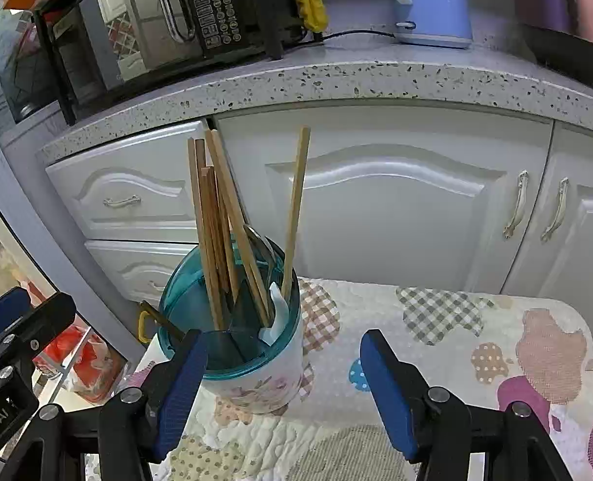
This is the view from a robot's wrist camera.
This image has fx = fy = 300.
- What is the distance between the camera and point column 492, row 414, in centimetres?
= 6
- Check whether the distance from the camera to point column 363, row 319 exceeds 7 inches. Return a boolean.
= true
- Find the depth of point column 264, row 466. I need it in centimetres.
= 22
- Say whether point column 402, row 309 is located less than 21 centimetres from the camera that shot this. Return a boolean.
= false
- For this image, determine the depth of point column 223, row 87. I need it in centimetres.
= 31
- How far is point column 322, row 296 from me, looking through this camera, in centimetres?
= 37
